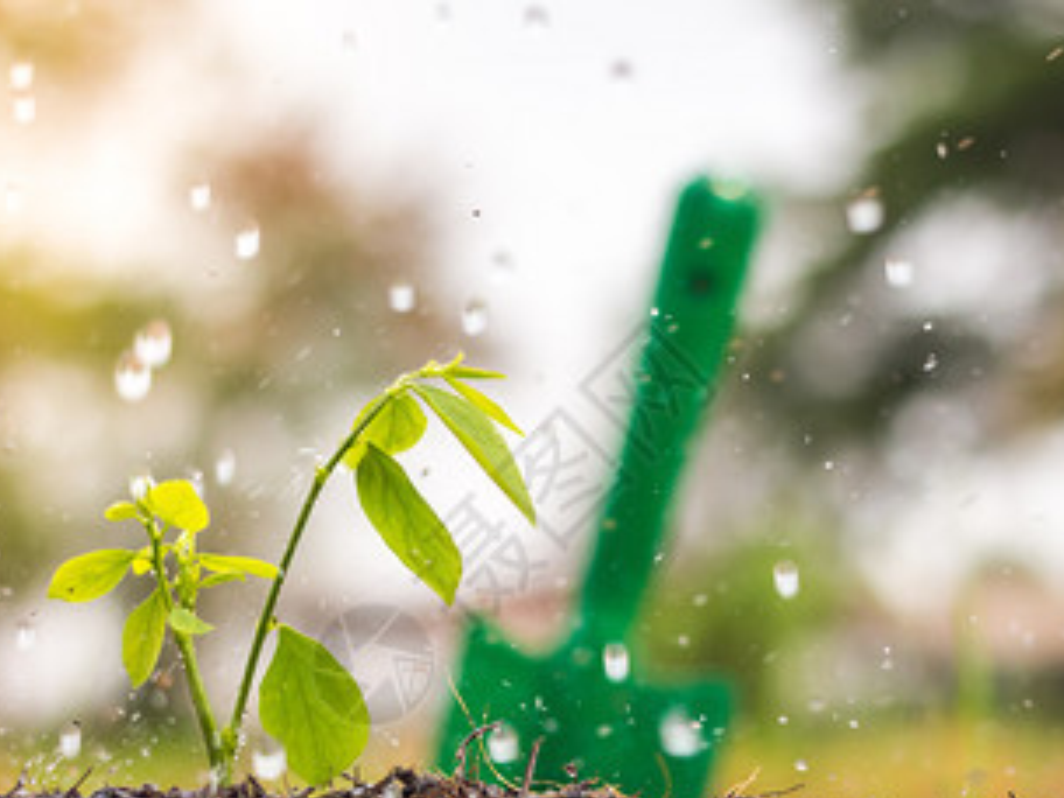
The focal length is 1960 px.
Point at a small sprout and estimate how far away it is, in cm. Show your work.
Pixel: (299, 659)
Edge pixels: (134, 684), (502, 407)
Span in the image = √((502 - 134)² + (684 - 407)²) = 461 px
True span ≈ 9.8 cm
Distance from the camera = focal length · true span / span in the image = 1960 · 9.8 / 461 = 41.7 cm
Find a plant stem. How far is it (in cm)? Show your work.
Pixel: (288, 558)
Edge pixels: (225, 757), (404, 376)
Span in the image = √((404 - 225)² + (757 - 376)²) = 421 px
True span ≈ 9.1 cm
Distance from the camera = focal length · true span / span in the image = 1960 · 9.1 / 421 = 42.4 cm
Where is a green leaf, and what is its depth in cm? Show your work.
Pixel: (407, 523)
Edge pixels: (365, 456), (453, 603)
Span in the image = √((453 - 365)² + (603 - 456)²) = 171 px
True span ≈ 3.6 cm
Distance from the camera = focal length · true span / span in the image = 1960 · 3.6 / 171 = 41.3 cm
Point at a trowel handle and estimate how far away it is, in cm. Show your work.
Pixel: (670, 393)
Edge pixels: (603, 642), (726, 183)
Span in the image = √((726 - 603)² + (642 - 183)²) = 475 px
True span ≈ 13.0 cm
Distance from the camera = focal length · true span / span in the image = 1960 · 13.0 / 475 = 53.6 cm
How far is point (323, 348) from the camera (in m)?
0.538
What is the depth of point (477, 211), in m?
0.532
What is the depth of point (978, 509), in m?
0.566
